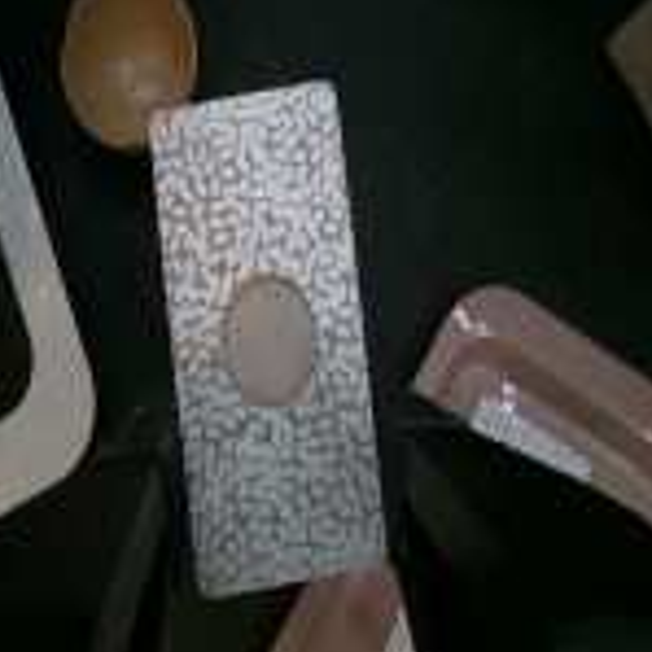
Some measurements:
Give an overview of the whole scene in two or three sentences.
The view is dim, with dark gripper fingers reaching in from the bottom toward a patterned rectangular piece over a dark surface. A shiny pink tray-like object lies on the right, and a rounded tan object that looks like a spoon bowl is at the top left. Part of a pale, round-cornered object shows at the left edge.

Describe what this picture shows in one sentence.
A flat rectangular piece with a white and grey mottled pattern and an oval in its middle sits between dark gripper fingers above a dark surface, with other objects around it.

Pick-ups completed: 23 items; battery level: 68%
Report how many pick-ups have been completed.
23 items have been picked up.

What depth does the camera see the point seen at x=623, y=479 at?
About 23.2 centimetres.

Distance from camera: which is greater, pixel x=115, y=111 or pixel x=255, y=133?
Pixel x=115, y=111.

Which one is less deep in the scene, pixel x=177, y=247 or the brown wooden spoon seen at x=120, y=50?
Pixel x=177, y=247.

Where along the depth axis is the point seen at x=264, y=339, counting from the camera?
About 11.7 centimetres.

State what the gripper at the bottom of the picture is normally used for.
It is normally used for grasping and moving objects.

